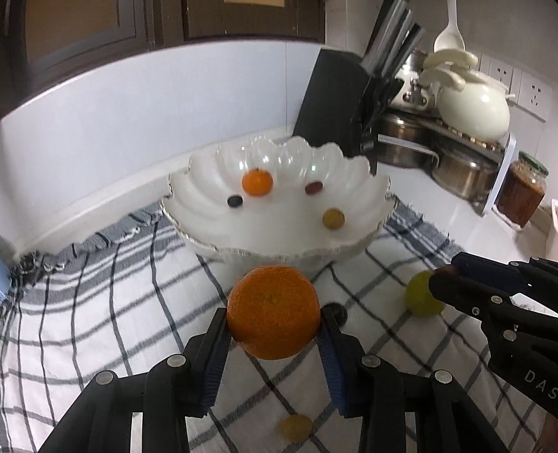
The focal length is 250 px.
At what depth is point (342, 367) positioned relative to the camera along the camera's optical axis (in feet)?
0.226

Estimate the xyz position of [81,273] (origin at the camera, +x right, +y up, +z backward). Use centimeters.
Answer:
(-27.4, -5.8, -26.3)

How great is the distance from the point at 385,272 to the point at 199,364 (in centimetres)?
25.0

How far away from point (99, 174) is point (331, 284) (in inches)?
14.48

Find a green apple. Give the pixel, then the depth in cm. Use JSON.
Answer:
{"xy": [419, 299], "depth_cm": 20.4}

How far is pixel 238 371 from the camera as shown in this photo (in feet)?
0.600

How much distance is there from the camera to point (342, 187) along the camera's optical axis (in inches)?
14.40

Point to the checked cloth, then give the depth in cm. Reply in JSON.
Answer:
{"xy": [113, 320], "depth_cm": 21.4}

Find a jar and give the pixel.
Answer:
[520, 190]

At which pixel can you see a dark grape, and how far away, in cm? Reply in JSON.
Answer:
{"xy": [234, 201], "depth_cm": 35.2}

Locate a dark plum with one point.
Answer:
(339,314)

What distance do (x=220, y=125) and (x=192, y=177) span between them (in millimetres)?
136

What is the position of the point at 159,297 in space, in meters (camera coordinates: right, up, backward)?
(-0.129, -0.075, -0.241)

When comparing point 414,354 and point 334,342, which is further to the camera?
point 414,354

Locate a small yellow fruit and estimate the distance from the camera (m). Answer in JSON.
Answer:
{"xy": [295, 426], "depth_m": 0.134}

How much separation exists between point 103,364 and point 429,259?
15.76 inches

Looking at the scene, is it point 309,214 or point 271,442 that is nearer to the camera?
point 271,442

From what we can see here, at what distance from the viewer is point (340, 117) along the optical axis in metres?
0.364

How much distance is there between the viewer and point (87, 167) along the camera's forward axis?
29.1 centimetres

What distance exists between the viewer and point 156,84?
30.1 cm

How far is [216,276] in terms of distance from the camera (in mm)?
265

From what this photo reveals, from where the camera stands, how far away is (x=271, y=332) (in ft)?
0.306

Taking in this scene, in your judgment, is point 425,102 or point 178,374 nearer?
point 178,374
